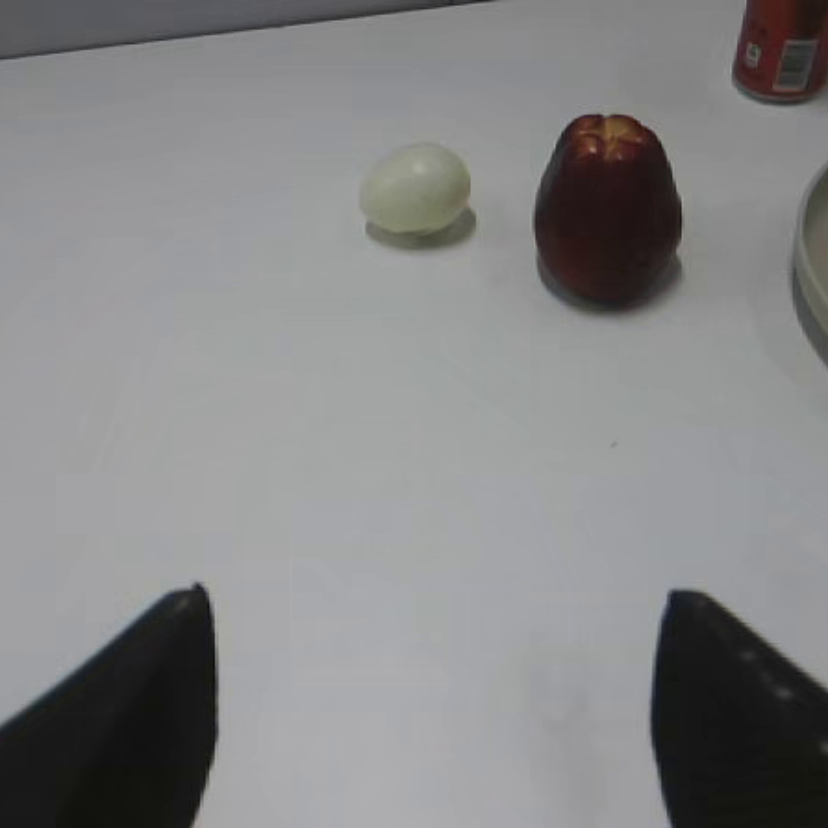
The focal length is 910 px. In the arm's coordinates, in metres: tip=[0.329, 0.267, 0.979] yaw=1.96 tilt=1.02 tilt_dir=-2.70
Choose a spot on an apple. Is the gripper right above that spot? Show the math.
Apple: pixel (606, 204)
Going straight down, the gripper lands: below the image
Gap right in the image ≈ 0.066 m
Gap up in the image ≈ 0.255 m
Image right, in the arm's axes = (cos(yaw), sin(yaw)) = (cos(1.96), sin(1.96)) = (-0.379, 0.925)
Image up, in the arm's axes = (-sin(yaw), cos(yaw)) = (-0.925, -0.379)
Move = gap right · image right + gap up · image up = 0.066 · (-0.379, 0.925) + 0.255 · (-0.925, -0.379) = (-0.261, -0.036) m
Goal = tip + move = (0.329, 0.267) + (-0.261, -0.036) = (0.068, 0.231) m
Length of the move = √((-0.261)² + (-0.036)²) = 0.263 m
Lined up (within 0.02 m)? 0.263 ≥ 0.02, so no
